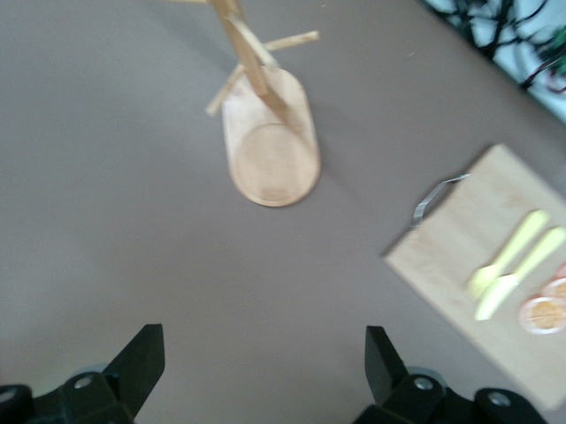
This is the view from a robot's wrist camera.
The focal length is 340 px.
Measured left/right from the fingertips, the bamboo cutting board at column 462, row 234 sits 27 centimeters to the right.
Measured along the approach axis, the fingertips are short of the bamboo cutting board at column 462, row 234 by 34 centimeters.
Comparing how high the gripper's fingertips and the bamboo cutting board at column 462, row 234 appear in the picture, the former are lower.
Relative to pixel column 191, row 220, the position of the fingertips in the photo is lower.
